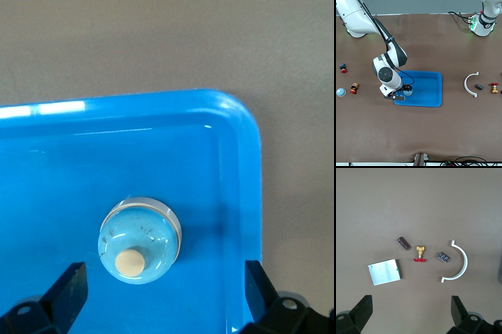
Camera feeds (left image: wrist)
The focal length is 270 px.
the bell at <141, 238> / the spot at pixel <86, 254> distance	3 in
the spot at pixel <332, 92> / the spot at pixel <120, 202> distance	7 in
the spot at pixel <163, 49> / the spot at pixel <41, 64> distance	4 in
